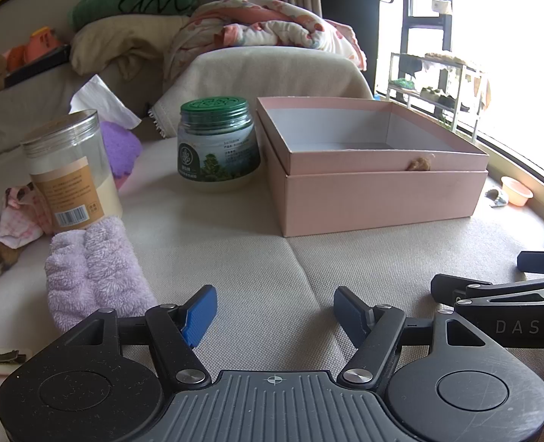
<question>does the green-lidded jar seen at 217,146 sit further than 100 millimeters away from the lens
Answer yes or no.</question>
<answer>yes</answer>
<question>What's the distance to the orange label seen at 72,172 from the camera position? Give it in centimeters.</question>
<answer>about 17.1 centimeters</answer>
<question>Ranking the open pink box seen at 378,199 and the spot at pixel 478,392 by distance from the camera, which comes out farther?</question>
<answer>the open pink box seen at 378,199</answer>
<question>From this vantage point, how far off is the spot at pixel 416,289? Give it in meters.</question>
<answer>about 0.166 meters</answer>
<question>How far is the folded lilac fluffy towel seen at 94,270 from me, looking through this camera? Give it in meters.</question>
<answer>about 0.115 meters</answer>
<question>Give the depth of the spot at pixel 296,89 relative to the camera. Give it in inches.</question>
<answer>about 15.0 inches</answer>
